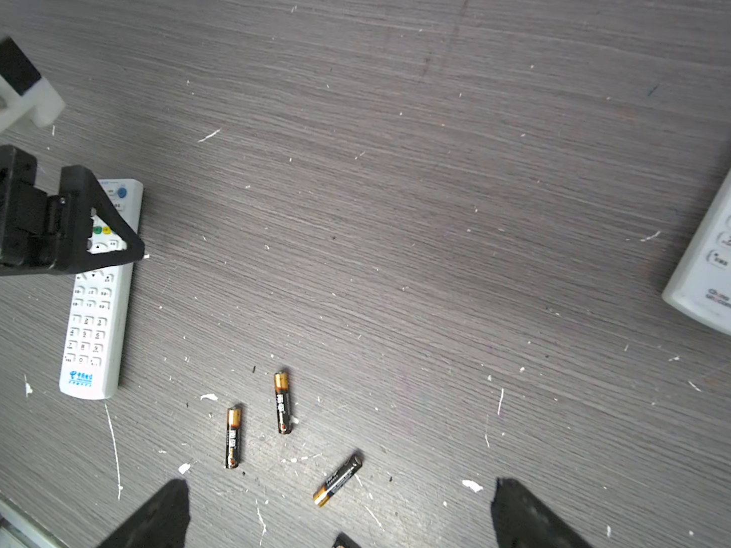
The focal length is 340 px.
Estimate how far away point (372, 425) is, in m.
0.251
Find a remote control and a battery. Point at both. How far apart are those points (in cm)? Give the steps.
Remote control: pixel (100, 293), depth ≈ 30.5 cm
Battery: pixel (337, 480), depth ≈ 24.8 cm
Difference in the image plane ≈ 25.2 cm
Depth difference = 30.5 - 24.8 = 5.7 cm
Straight-line distance = sqrt(difference in the image plane^2 + depth difference^2) = sqrt(25.2^2 + 5.7^2) = 25.8 cm
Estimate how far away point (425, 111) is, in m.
0.256
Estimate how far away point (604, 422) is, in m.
0.215
